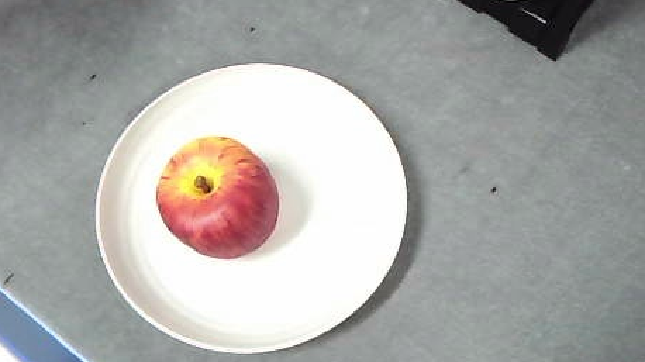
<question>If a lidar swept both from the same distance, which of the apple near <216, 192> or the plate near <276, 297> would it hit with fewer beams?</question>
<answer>The apple.</answer>
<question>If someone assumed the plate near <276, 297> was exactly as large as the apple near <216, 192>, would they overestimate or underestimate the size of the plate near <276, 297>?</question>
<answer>Underestimate.</answer>
